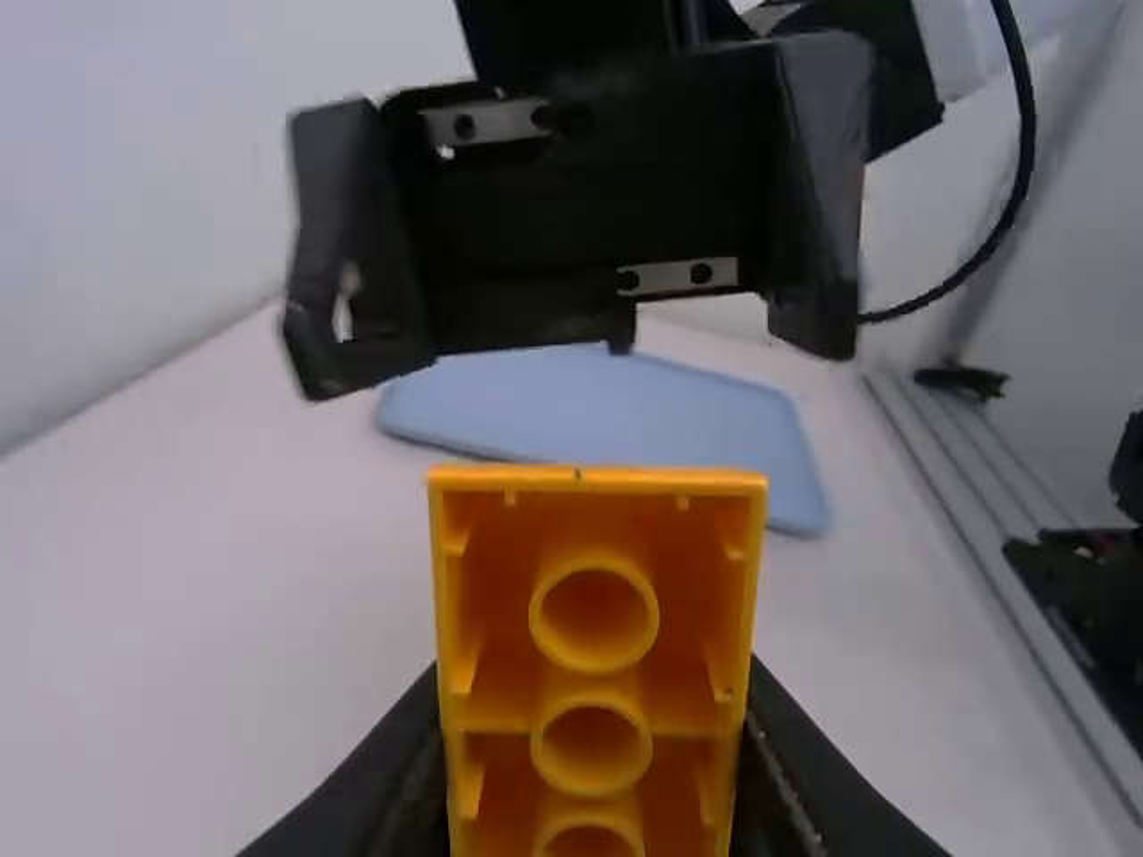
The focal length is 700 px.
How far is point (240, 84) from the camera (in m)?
0.605
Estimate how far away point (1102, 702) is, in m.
0.415
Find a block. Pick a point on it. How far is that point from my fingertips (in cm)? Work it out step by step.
Where the fingertips would meet: at (590, 688), depth ~ 9.5 cm
Block: at (599, 663), depth ~ 7.3 cm
Ahead = object depth - fingertip depth = 7.3 - 9.5 = -2.2 cm
Right of the fingertips ~ 0.1 cm
Down from the fingertips ~ -1.0 cm
Straight-line distance = sqrt(ahead**2 + right**2 + down**2) = sqrt((-2.2)**2 + 0.1**2 + (-1.0)**2) = 2.4 cm
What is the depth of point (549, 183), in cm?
17.8
